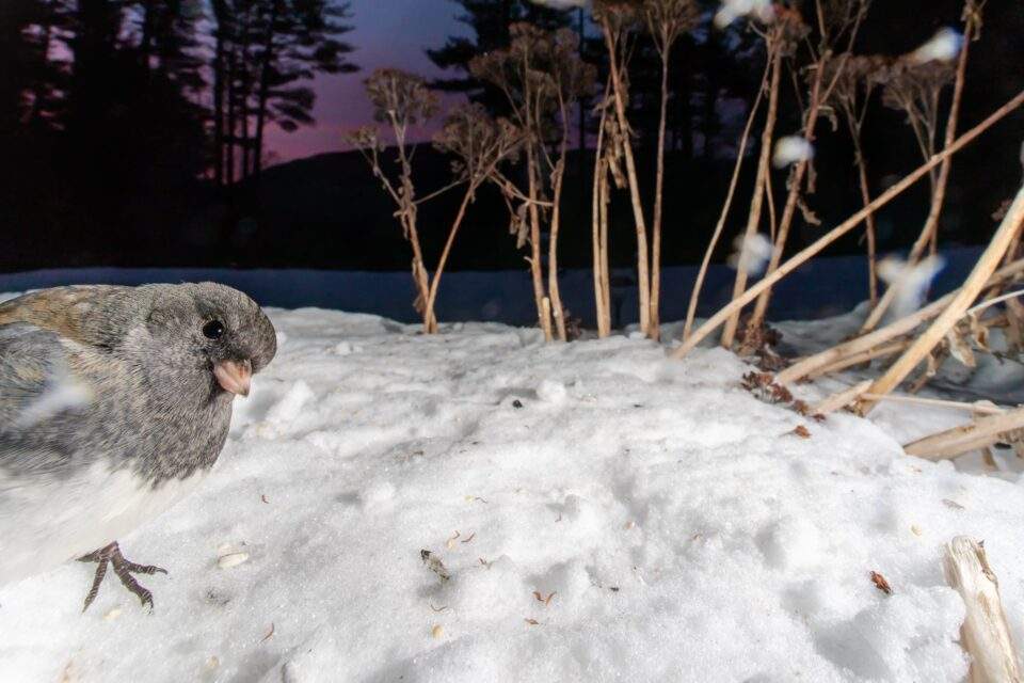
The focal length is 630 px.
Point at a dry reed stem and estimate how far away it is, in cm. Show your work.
Position in the image: (629, 174)
Endpoints: (606, 18), (649, 332)
Span in the image = √((649 − 606)² + (332 − 18)²) = 317 px
Physical span ≈ 27.0 cm
Distance = focal length × physical span ÷ span in the image = 630 × 27.0 ÷ 317 = 53.7 cm
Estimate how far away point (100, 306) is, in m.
0.269
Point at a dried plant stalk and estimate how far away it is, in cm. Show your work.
Position in the image: (761, 178)
Endpoints: (731, 347), (778, 33)
Span in the image = √((778 − 731)² + (347 − 33)²) = 317 px
Physical span ≈ 26.0 cm
Distance = focal length × physical span ÷ span in the image = 630 × 26.0 ÷ 317 = 51.7 cm
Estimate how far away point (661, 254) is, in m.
0.704
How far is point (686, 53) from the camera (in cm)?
65.2
